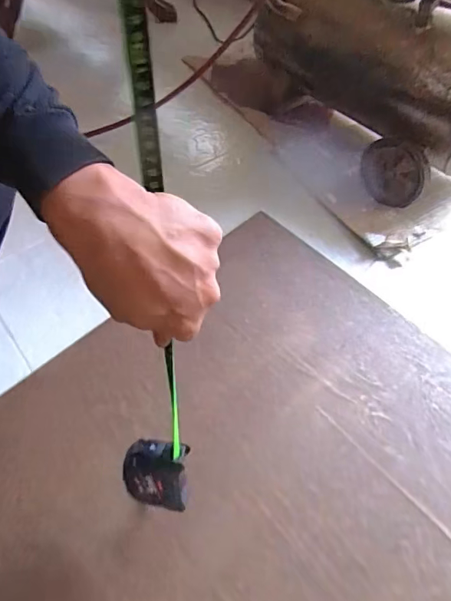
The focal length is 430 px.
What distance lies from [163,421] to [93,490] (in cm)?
11.2

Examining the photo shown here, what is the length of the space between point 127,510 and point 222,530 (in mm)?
114

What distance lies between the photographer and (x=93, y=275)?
0.937 ft

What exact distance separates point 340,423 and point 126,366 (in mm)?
309

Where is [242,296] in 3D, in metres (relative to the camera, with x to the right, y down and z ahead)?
(0.028, -0.012, 0.714)

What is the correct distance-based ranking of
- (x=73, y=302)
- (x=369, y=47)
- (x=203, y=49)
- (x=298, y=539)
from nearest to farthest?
(x=298, y=539) → (x=73, y=302) → (x=369, y=47) → (x=203, y=49)

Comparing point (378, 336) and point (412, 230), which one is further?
point (412, 230)

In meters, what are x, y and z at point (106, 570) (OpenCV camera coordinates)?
(-0.131, 0.287, 0.532)

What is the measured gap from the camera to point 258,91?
101.1cm

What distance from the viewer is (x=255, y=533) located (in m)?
0.562

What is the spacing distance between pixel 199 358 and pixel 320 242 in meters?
0.332

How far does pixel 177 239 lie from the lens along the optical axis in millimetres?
283

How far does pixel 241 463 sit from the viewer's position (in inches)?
23.41

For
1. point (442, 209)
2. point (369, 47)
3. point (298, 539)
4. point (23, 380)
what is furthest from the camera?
point (442, 209)

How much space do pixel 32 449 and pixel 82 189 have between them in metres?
0.443

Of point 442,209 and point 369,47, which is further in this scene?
point 442,209

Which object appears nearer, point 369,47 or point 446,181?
point 369,47

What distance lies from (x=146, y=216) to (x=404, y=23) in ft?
2.424

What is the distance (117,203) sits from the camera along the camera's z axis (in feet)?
0.856

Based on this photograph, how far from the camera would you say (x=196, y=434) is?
0.607m

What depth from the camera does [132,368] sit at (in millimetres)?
654

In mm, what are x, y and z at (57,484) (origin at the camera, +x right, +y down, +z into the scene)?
(-205, 216, 567)

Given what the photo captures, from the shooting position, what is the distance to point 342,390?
26.12 inches
